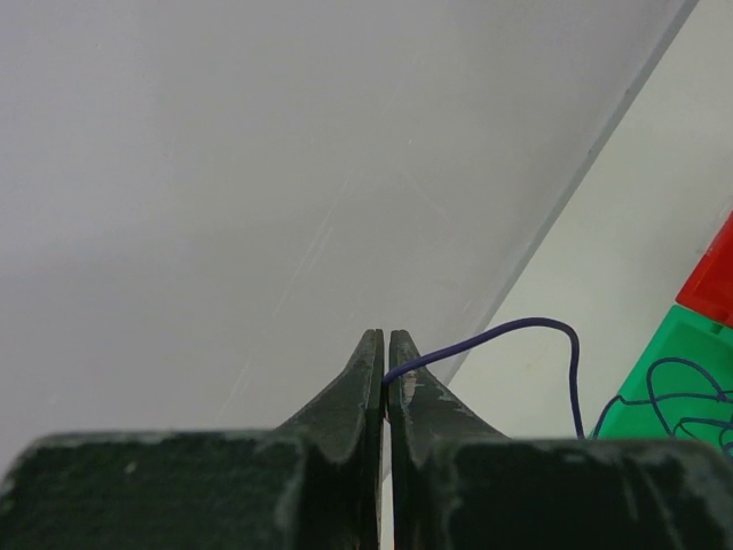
camera-to-pixel <400, 206> distance:
52.5 centimetres
3D dist pixel <546, 91> to pixel <675, 173>:
15.8 centimetres
nearer item, pixel <52, 60> vs pixel <675, 173>:
Pixel <52, 60>
point-to-point distance pixel <244, 337>–pixel <52, 60>:
29.0 centimetres
more distant of pixel <244, 337> / pixel <102, 258>:
Pixel <244, 337>
depth reading for pixel <546, 91>:
52.5 centimetres
depth of pixel <222, 323>:
51.2 centimetres
